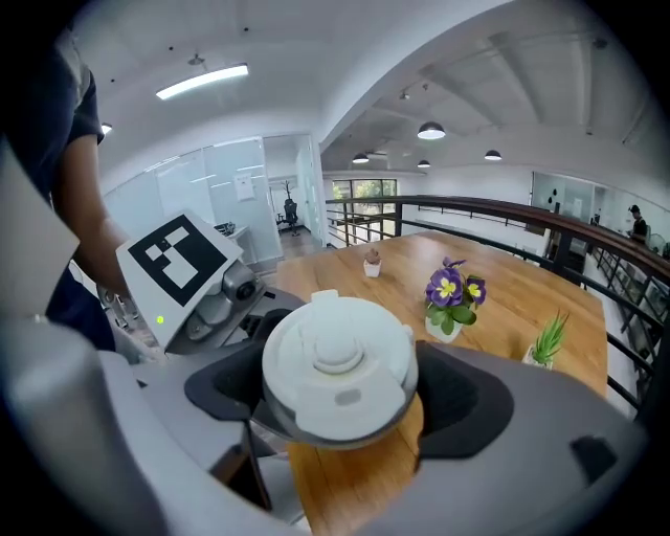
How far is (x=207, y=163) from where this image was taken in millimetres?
1970

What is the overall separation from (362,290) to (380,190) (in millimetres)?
5500

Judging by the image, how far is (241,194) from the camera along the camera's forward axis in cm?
241.1

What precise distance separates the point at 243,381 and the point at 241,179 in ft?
10.518

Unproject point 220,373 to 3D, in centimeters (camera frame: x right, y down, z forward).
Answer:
(-4.7, 4.3, 4.7)

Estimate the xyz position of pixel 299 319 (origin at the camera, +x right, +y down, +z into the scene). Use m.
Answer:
(-0.022, 0.031, 0.086)

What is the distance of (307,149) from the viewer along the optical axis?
2.583m

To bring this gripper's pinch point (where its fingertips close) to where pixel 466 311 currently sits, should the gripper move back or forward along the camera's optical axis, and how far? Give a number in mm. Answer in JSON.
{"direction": "forward", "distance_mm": 67}

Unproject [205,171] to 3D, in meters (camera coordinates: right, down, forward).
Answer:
(-2.257, -1.600, 2.000)

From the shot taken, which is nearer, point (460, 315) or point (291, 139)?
point (460, 315)

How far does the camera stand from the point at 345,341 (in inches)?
2.90

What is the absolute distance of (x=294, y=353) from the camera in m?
0.071

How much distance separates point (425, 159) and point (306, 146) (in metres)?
3.754

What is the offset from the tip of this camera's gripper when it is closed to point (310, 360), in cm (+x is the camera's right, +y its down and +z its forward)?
(-0.6, -0.7, -3.8)

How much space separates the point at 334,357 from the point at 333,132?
9.525 feet

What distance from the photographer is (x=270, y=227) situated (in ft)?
9.347

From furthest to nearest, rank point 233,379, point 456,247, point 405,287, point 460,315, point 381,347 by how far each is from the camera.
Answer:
point 456,247 → point 405,287 → point 460,315 → point 381,347 → point 233,379

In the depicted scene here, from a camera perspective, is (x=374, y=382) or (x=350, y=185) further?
(x=350, y=185)

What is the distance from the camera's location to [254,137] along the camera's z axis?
209.7cm

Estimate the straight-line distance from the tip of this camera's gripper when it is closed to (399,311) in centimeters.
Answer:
28.3

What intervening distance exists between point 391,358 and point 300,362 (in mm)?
43

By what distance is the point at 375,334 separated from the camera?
0.258 ft

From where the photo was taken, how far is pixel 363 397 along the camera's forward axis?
55 millimetres

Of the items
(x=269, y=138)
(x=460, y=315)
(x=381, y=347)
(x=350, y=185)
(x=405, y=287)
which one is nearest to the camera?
(x=381, y=347)

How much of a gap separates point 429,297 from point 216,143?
3.441m

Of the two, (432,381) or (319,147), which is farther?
(319,147)

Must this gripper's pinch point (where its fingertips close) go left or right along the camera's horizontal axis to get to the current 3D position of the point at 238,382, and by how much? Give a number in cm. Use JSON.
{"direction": "left", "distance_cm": 3.7}
